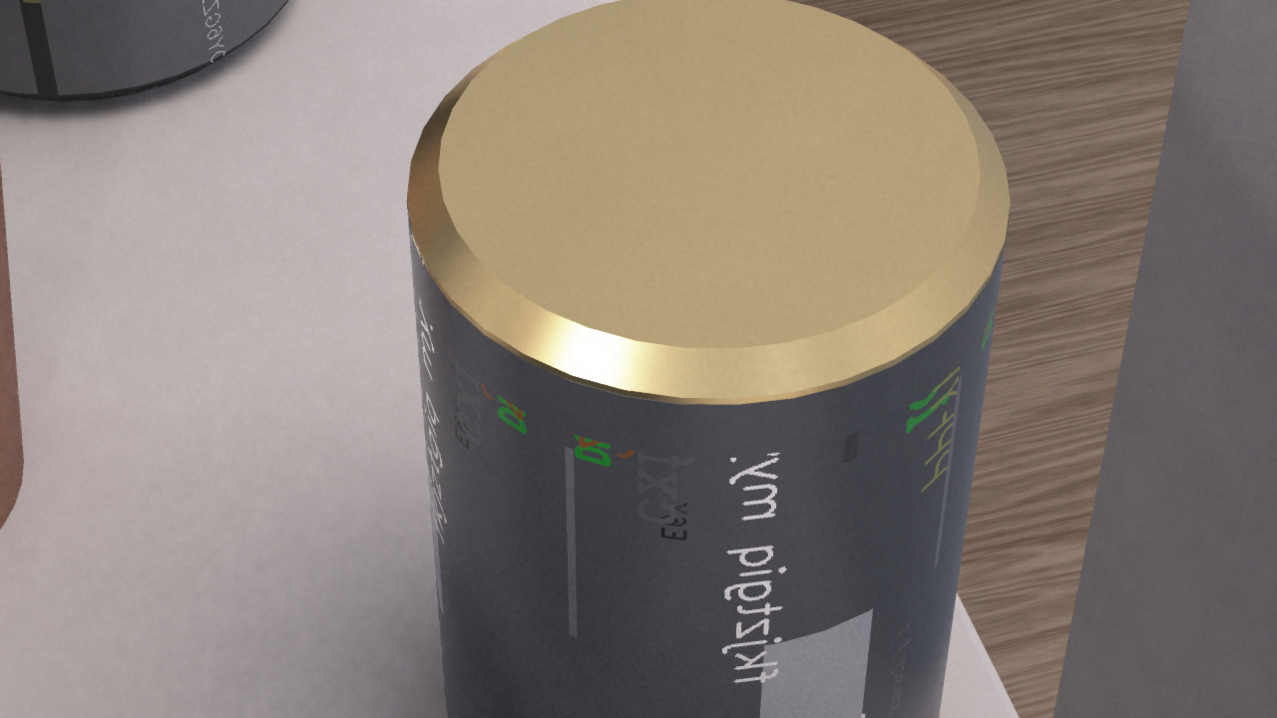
The can at (702, 364) and the spot at (748, 535) are 1.1 inches apart.
Measured from the camera, the can at (702, 364) is 11.8 inches away.
The spot at (713, 240) is at a depth of 12.3 inches.
Between the spot at (292, 626) and the spot at (748, 535), the greater distance from the camera belongs to the spot at (292, 626).
The straight-line distance between the spot at (670, 192) and the spot at (737, 253) is 0.5 inches.
